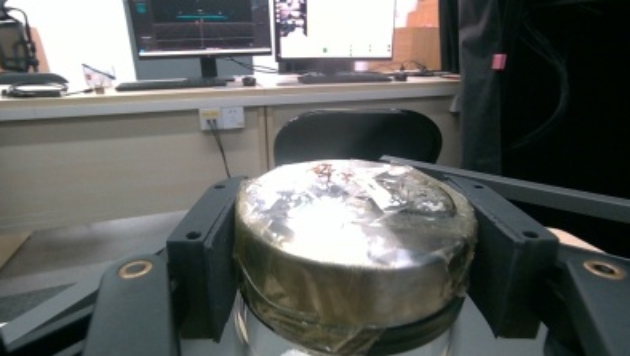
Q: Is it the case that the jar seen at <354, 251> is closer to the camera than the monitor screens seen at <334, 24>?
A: Yep.
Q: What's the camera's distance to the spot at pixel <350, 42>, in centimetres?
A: 173.7 centimetres.
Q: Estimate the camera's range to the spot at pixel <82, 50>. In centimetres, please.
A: 233.3 centimetres.
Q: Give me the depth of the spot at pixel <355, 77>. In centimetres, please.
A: 168.5 centimetres.
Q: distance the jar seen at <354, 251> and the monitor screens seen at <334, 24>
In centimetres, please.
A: 180.0 centimetres.
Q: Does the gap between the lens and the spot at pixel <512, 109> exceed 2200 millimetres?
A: Nope.
